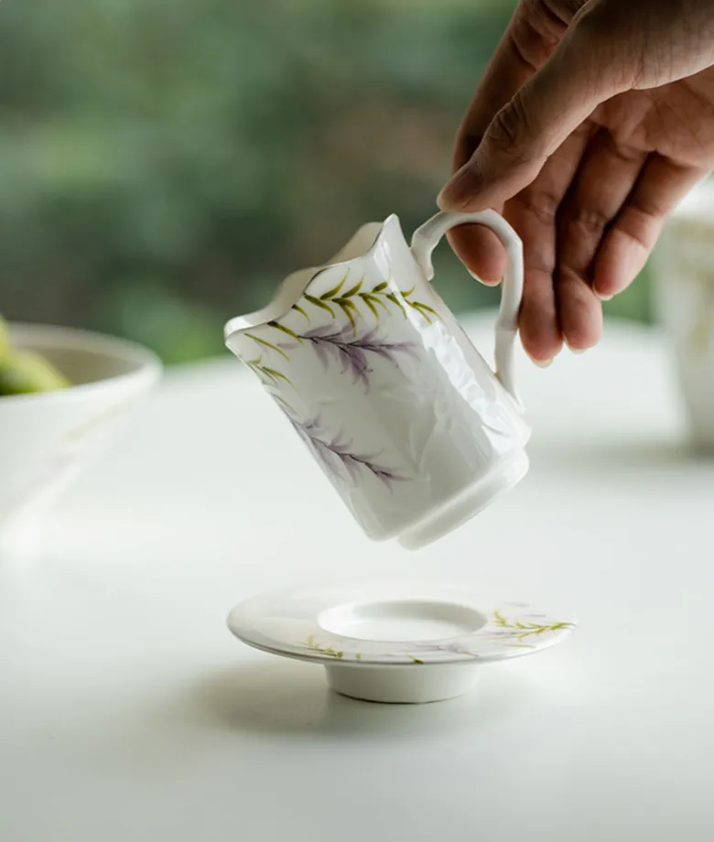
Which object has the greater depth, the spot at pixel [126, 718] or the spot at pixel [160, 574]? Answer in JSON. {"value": "spot at pixel [160, 574]"}
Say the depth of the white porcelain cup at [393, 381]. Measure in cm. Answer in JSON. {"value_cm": 62.7}
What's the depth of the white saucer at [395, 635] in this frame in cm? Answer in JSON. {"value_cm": 65.4}
